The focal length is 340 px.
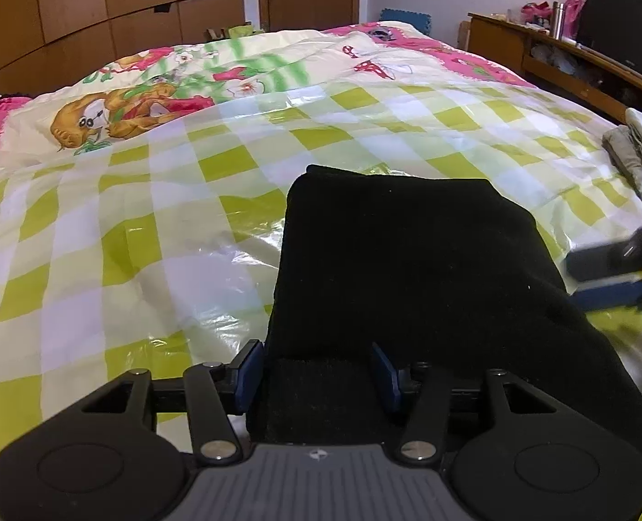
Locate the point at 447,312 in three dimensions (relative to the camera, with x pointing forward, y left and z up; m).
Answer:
(0.159, -0.063, -0.026)

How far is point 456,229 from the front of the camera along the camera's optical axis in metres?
0.198

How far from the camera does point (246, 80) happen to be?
50.7 centimetres

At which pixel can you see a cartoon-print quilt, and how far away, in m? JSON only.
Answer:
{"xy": [142, 104], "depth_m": 0.464}

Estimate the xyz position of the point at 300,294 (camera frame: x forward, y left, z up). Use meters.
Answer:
(0.165, 0.010, -0.017)

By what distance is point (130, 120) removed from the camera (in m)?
0.436

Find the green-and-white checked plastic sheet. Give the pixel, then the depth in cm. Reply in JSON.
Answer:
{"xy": [133, 209], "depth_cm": 25.2}

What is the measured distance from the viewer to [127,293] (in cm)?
20.1

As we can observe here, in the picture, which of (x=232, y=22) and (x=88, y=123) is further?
(x=232, y=22)

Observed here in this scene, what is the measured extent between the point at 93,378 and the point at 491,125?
53.0cm

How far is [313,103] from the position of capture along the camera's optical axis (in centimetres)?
45.9

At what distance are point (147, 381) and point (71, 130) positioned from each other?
0.608m

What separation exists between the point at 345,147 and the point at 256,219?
14.7 centimetres

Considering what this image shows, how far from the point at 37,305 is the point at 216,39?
6.197 feet

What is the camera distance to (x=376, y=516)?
0.139ft

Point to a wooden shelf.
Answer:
(589, 59)

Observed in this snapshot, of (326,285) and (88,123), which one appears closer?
(326,285)

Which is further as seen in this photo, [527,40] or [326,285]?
[527,40]

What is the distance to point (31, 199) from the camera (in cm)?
27.3

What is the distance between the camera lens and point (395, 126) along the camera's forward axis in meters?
0.398
